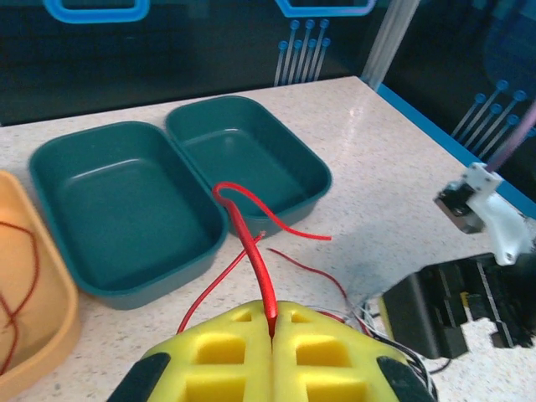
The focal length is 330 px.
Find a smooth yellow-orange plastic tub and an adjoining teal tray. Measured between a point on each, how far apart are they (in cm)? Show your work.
Smooth yellow-orange plastic tub: pixel (48, 320), depth ≈ 32.1 cm
Adjoining teal tray: pixel (138, 226), depth ≈ 41.2 cm
Gap across the image ≈ 10.2 cm
Depth gap = 41.2 − 32.1 = 9.1 cm
Distance = √(gap across the image² + depth gap²) = √(10.2² + 9.1²) = 13.7 cm
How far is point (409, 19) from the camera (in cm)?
70.9
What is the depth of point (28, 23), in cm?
42.6
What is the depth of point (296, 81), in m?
0.73
